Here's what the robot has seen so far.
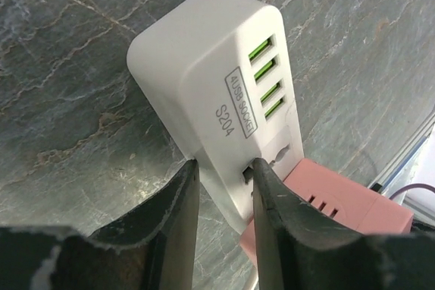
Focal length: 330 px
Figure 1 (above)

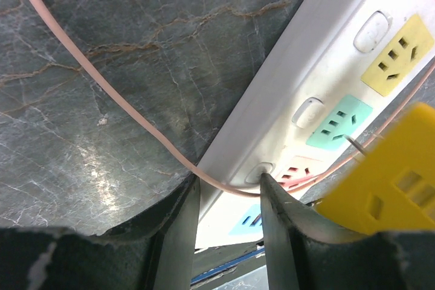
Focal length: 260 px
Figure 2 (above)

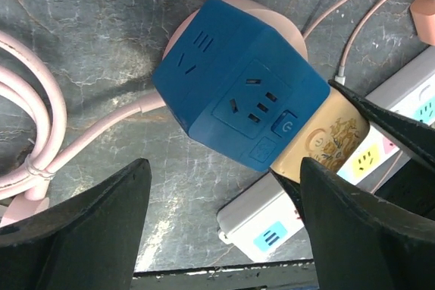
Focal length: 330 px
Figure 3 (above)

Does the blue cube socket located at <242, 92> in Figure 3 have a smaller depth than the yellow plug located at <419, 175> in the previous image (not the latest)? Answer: No
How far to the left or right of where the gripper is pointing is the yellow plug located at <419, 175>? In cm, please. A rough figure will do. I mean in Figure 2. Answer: Right 7 cm
